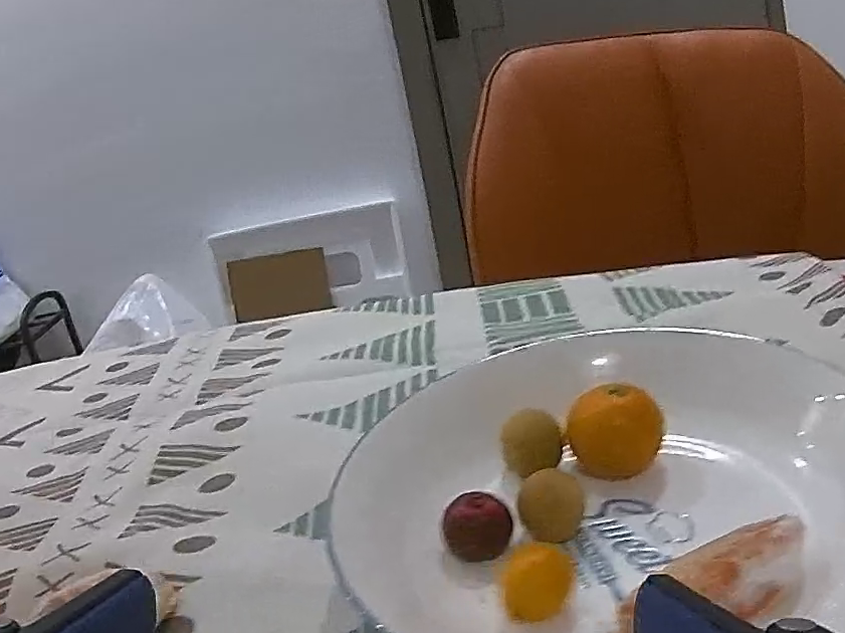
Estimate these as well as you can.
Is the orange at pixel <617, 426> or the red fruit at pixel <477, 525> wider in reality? The orange
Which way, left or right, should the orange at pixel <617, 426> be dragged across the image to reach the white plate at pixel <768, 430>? Right
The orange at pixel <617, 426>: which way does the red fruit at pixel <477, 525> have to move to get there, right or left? Right
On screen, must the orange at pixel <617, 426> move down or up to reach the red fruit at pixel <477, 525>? Down
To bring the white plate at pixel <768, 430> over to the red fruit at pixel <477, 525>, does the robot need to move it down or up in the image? Down
